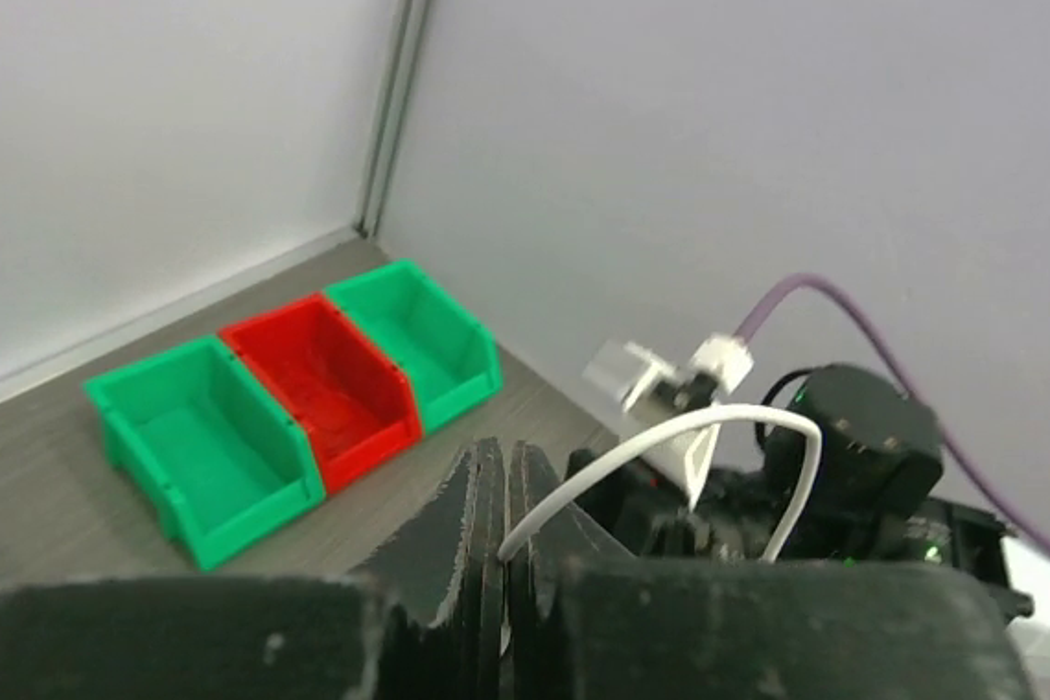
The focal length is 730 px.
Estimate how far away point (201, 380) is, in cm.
68.0
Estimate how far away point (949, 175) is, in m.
0.591
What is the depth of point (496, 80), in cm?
79.1
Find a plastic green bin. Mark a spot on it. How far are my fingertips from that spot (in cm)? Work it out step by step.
Where the fingertips would meet: pixel (503, 453), depth ≈ 14.9 cm
Plastic green bin: pixel (216, 454), depth ≈ 66.8 cm
Forward = object depth − fingertip depth = 66.8 − 14.9 = 51.9 cm
Right of the fingertips ≈ -27.8 cm
Down from the fingertips ≈ 6.4 cm
Distance = √(forward² + right² + down²) = √(51.9² + (-27.8)² + 6.4²) = 59.2 cm
